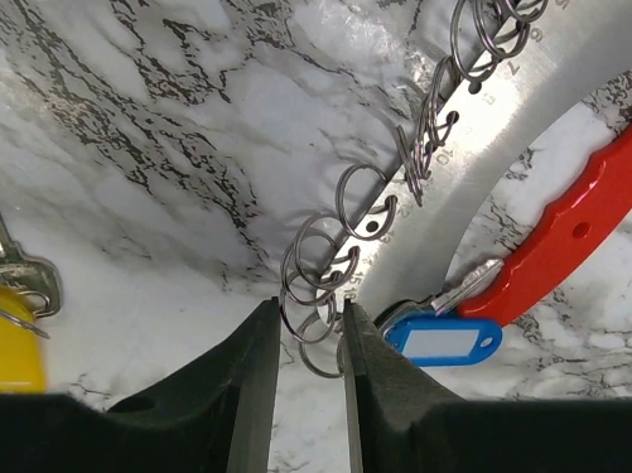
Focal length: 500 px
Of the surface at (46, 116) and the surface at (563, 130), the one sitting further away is the surface at (563, 130).
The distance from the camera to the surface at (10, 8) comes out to 0.109 m.
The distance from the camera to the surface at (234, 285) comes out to 0.158 m.
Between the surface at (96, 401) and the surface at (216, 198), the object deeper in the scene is the surface at (96, 401).
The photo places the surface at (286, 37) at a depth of 0.124 m.
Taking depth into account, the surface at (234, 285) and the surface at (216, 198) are 0.031 m apart.
